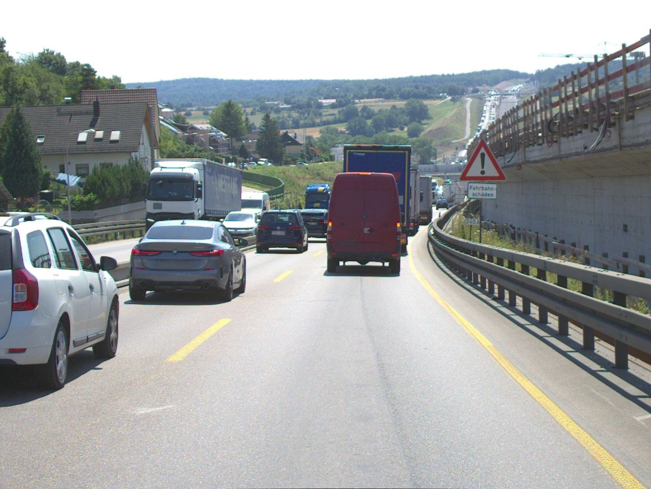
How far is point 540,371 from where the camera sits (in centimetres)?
1384

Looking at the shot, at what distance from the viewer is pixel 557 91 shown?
43962mm

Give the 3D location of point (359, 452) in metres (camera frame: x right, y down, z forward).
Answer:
(0.22, 1.35, 9.10)

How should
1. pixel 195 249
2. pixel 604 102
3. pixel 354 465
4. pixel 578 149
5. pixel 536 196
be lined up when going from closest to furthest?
pixel 354 465 → pixel 195 249 → pixel 604 102 → pixel 578 149 → pixel 536 196

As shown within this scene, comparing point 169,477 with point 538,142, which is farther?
point 538,142

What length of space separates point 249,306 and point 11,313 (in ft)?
40.5

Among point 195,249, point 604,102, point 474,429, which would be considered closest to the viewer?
point 474,429

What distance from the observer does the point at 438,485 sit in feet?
26.1

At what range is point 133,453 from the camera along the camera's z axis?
8.91 m

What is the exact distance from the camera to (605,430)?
33.0 feet

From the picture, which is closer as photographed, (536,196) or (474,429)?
(474,429)

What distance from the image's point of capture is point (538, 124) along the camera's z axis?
50.3 m

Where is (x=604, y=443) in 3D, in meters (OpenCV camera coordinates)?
(1.89, 1.34, 9.46)

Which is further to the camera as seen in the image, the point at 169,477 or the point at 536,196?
the point at 536,196

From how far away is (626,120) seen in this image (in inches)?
1285

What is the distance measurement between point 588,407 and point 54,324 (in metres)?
4.45

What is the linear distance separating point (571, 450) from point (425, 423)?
153 centimetres

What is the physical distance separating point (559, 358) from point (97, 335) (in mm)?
5072

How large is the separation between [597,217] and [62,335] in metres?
34.4

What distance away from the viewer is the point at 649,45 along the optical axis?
2960 centimetres

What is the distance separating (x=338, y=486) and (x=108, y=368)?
650 cm

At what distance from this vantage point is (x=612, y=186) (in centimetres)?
4128

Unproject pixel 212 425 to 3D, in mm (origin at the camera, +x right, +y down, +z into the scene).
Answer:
(-821, 1305, 10140)
